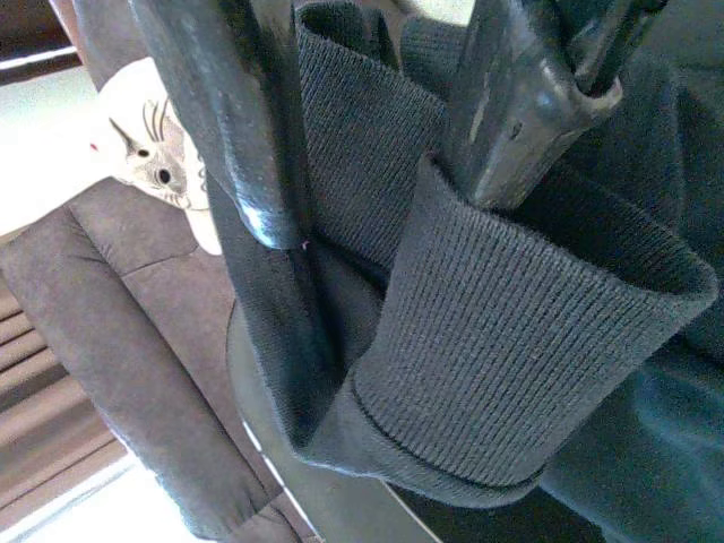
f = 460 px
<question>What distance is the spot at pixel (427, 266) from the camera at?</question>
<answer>Roughly 68 mm</answer>
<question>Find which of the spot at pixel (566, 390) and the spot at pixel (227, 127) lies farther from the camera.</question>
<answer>The spot at pixel (566, 390)</answer>
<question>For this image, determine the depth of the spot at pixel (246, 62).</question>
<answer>Roughly 54 mm</answer>
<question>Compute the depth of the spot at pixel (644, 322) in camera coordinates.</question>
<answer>Roughly 69 mm</answer>
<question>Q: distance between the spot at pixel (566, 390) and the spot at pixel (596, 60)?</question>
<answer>Roughly 54 mm</answer>
